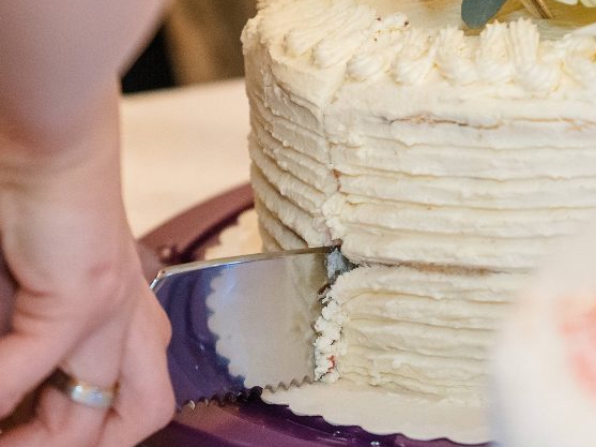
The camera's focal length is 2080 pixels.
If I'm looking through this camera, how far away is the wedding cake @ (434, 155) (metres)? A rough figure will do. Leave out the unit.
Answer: 0.68
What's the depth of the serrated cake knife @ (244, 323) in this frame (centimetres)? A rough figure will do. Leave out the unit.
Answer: 70
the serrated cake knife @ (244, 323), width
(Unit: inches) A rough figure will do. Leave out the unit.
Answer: 2
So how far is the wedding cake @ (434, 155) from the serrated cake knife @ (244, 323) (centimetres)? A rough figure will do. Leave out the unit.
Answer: 9
